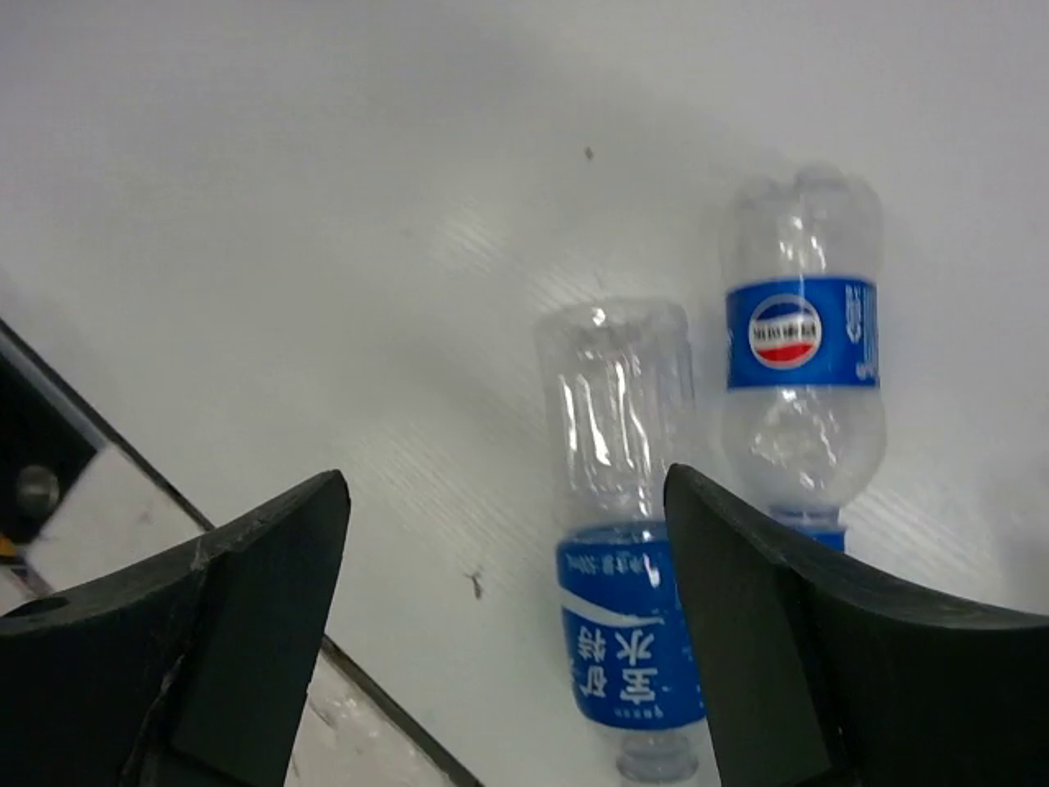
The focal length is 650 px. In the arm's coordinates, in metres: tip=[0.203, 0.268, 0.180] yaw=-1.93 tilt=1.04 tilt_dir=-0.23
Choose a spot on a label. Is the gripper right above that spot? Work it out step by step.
Label: pixel (799, 332)
Going straight down, the gripper lands at: (595, 488)
Gap right in the image ≈ 0.084 m
Gap up in the image ≈ 0.055 m
Image right, in the arm's axes = (cos(yaw), sin(yaw)) = (cos(-1.93), sin(-1.93)) = (-0.352, -0.936)
Image up, in the arm's axes = (-sin(yaw), cos(yaw)) = (0.936, -0.352)
Move = gap right · image right + gap up · image up = 0.084 · (-0.352, -0.936) + 0.055 · (0.936, -0.352) = (0.022, -0.098) m
Goal = tip + move = (0.203, 0.268) + (0.022, -0.098) = (0.225, 0.170) m
Distance to move = √(0.022² + (-0.098)²) = 0.100 m
Lined up (within 0.02 m)? 0.100 ≥ 0.02, so no
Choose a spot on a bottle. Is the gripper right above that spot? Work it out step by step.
Bottle: pixel (803, 430)
Going straight down, the gripper lands at: (595, 488)
Gap right in the image ≈ 0.086 m
Gap up in the image ≈ 0.019 m
Image right, in the arm's axes = (cos(yaw), sin(yaw)) = (cos(-1.93), sin(-1.93)) = (-0.352, -0.936)
Image up, in the arm's axes = (-sin(yaw), cos(yaw)) = (0.936, -0.352)
Move = gap right · image right + gap up · image up = 0.086 · (-0.352, -0.936) + 0.019 · (0.936, -0.352) = (-0.012, -0.087) m
Goal = tip + move = (0.203, 0.268) + (-0.012, -0.087) = (0.191, 0.181) m
Distance to move = √((-0.012)² + (-0.087)²) = 0.088 m
Lined up (within 0.02 m)? 0.088 ≥ 0.02, so no
